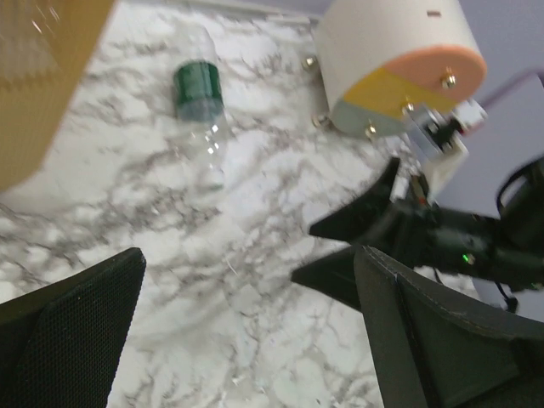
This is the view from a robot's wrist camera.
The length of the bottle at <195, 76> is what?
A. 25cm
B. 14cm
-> A. 25cm
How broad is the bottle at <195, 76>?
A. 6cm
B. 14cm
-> A. 6cm
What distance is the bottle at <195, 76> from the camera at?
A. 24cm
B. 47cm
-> B. 47cm
